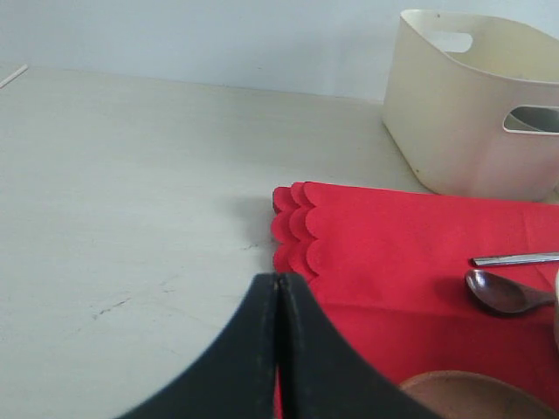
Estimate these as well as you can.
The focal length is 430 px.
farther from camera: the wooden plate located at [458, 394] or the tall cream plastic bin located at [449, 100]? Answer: The tall cream plastic bin is deeper.
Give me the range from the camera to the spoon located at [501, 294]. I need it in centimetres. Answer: Around 34.7cm.
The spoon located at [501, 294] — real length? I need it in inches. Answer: I'd put the spoon located at [501, 294] at 2.3in.
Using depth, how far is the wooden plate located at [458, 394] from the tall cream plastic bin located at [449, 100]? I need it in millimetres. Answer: Around 269mm.
